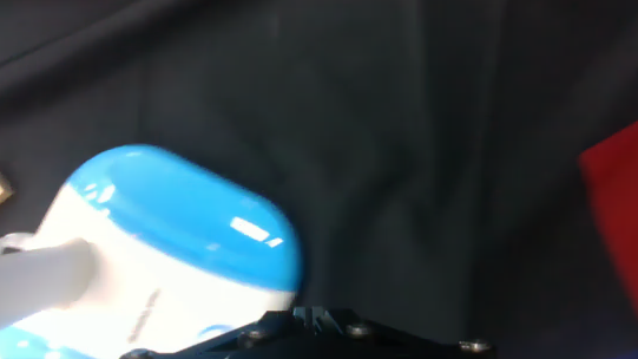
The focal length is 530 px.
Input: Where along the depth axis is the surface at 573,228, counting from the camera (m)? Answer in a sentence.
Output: The surface at 573,228 sits about 0.357 m away.
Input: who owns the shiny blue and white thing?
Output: i can't tell who owns it from the photo.
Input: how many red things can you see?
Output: there's just one red thing in view.
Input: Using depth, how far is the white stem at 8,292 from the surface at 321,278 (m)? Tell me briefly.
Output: About 0.178 m.
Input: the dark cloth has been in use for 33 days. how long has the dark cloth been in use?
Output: it's been in use for 33 days.
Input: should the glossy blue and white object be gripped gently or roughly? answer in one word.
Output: gently
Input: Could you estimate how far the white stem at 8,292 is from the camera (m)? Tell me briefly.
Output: 0.235 m from the camera.
